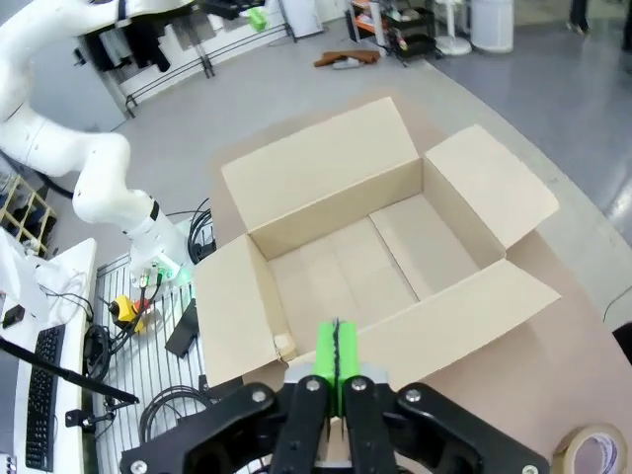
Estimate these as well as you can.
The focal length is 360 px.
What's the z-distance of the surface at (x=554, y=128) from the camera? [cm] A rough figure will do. 168
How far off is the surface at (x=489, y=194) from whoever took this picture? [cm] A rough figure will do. 50
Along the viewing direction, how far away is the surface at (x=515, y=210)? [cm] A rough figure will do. 46
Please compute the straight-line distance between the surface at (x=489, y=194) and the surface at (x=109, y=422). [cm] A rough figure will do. 101
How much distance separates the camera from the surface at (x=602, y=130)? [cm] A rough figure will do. 152
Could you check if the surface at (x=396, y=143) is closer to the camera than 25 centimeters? nope
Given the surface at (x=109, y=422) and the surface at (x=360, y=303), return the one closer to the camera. surface at (x=360, y=303)
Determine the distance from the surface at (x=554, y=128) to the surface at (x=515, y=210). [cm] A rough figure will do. 179
